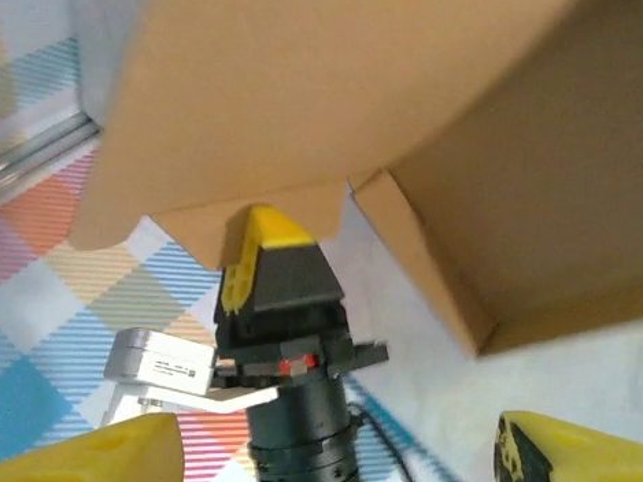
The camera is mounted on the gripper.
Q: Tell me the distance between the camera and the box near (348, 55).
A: 20.7 centimetres
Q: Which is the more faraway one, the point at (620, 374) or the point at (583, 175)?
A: The point at (620, 374)
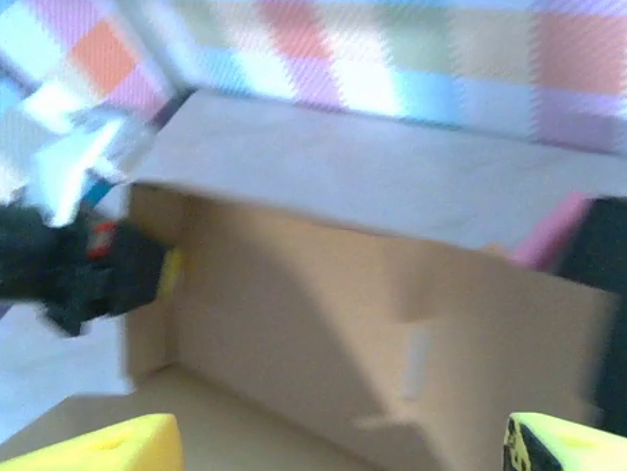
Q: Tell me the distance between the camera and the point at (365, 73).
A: 67.9 centimetres
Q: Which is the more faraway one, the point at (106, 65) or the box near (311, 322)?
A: The point at (106, 65)
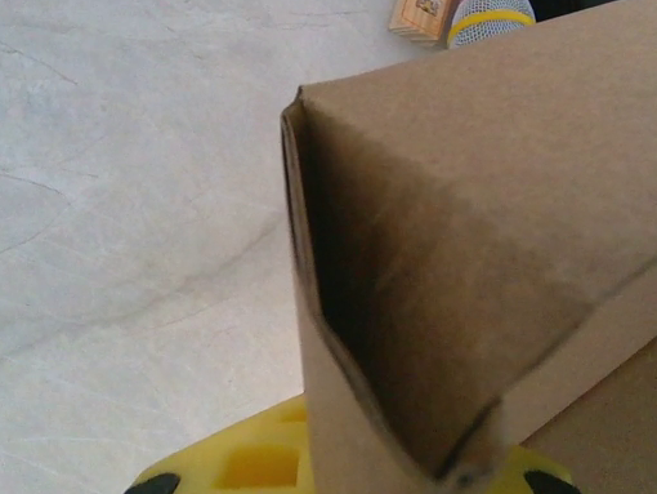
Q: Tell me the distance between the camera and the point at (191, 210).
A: 26.6 centimetres
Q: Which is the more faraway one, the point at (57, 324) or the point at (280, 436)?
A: The point at (57, 324)
